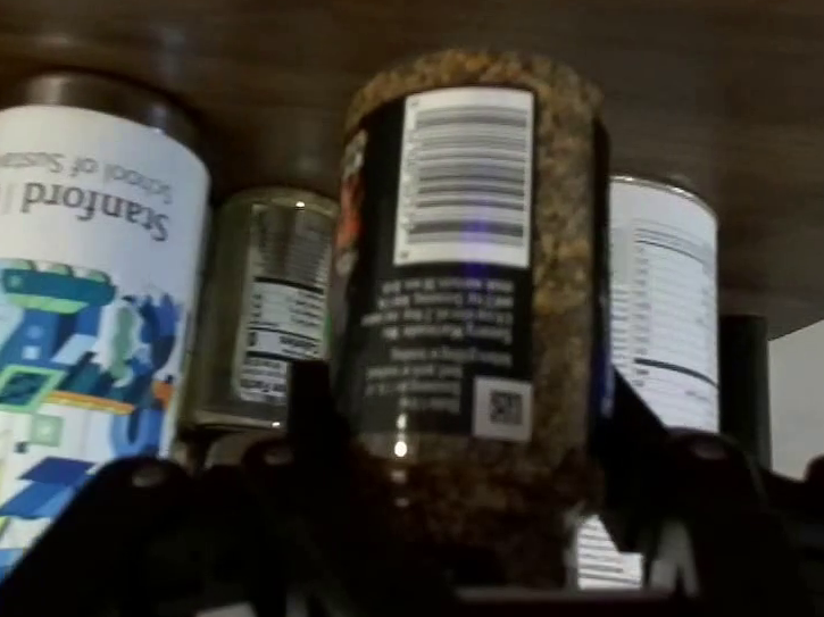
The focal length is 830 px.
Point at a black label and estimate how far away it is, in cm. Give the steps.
Position in the image: (439, 177)
Edge pixels: (336, 259), (529, 265)
Span in pixels = √((529 - 336)² + (265 - 259)²) = 193 px
Physical span ≈ 3.5 cm
Depth = focal length × physical span / span in pixels = 830 × 3.5 / 193 = 15.1 cm
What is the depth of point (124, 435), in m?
0.238
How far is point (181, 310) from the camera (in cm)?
26.5
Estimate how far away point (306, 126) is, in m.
0.280
